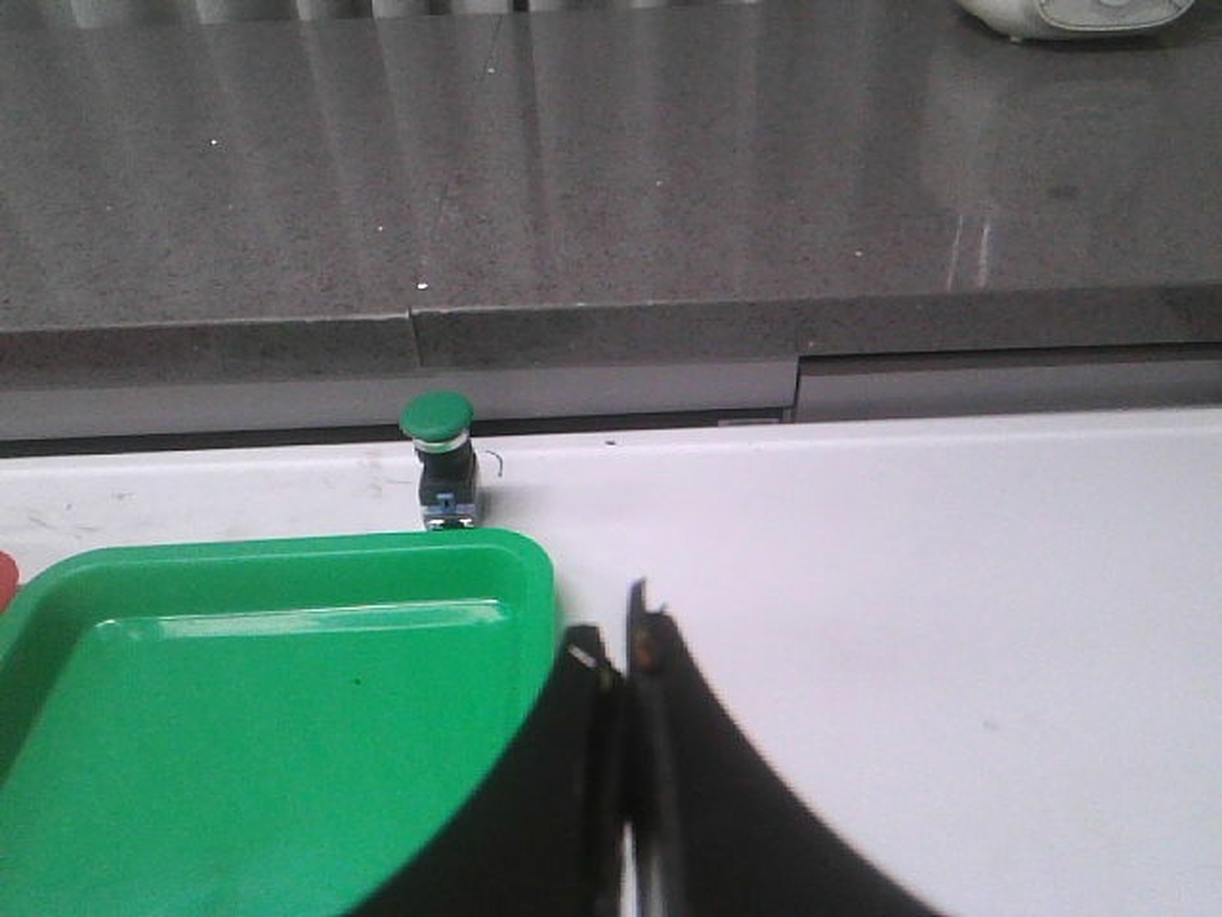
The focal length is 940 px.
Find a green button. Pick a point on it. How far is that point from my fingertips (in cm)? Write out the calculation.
Where the fingertips would meet: pixel (629, 694), depth ≈ 11.7 cm
Green button: pixel (443, 453), depth ≈ 49.0 cm
Forward = object depth - fingertip depth = 49.0 - 11.7 = 37.3 cm
Right of the fingertips ≈ -8.7 cm
Down from the fingertips ≈ -2.3 cm
Straight-line distance = √(forward² + right² + down²) = √(37.3² + (-8.7)² + (-2.3)²) = 38.4 cm
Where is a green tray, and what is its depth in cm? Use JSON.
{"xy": [268, 747], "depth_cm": 41.7}
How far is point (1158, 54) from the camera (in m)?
0.84
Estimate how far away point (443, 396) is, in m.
0.50
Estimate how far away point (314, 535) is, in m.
0.53
